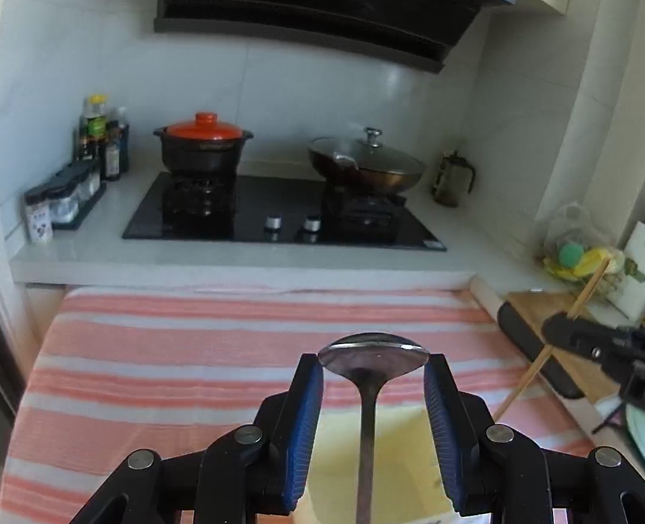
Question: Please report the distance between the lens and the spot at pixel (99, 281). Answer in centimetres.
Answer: 60.4 cm

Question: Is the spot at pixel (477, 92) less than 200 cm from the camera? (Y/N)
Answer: Y

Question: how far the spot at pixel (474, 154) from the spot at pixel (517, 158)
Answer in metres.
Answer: 0.210 m

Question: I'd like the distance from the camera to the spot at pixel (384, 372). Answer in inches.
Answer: 4.5 in

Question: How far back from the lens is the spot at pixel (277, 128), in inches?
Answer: 43.4 in

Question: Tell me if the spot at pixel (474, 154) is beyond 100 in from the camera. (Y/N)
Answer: N

